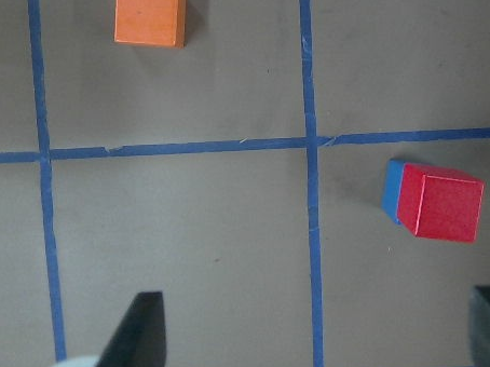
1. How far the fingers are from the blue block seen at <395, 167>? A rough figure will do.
Around 31 centimetres to the blue block seen at <395, 167>.
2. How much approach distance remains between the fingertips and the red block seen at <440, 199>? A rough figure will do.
It's 22 centimetres.
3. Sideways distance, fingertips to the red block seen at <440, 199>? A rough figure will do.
11 centimetres right to line up with the red block seen at <440, 199>.
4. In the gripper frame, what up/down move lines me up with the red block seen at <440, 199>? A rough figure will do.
The up/down move of the end effector in its own frame that lines it up with the red block seen at <440, 199> is 3 centimetres down.
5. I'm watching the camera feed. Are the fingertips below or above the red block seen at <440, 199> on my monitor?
In the picture, the fingertips are below the red block seen at <440, 199>.
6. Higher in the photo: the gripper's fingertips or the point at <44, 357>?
The gripper's fingertips are higher in the photo.
